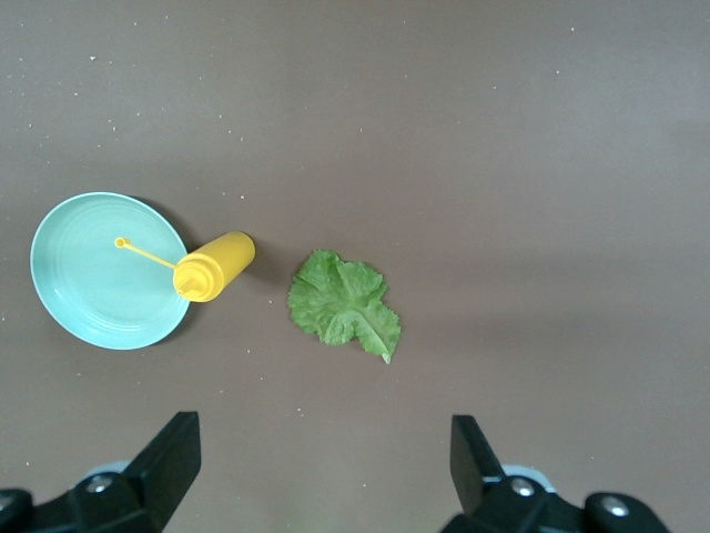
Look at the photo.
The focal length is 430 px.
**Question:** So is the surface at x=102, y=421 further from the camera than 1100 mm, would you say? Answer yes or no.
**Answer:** No

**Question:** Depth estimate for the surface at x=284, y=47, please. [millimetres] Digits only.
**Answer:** 483

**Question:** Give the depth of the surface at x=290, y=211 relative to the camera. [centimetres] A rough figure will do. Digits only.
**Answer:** 53

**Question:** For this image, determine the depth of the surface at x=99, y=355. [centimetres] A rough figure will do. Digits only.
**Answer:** 57

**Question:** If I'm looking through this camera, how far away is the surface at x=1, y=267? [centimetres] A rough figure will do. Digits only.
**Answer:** 55

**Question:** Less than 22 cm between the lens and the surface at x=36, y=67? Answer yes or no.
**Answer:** No

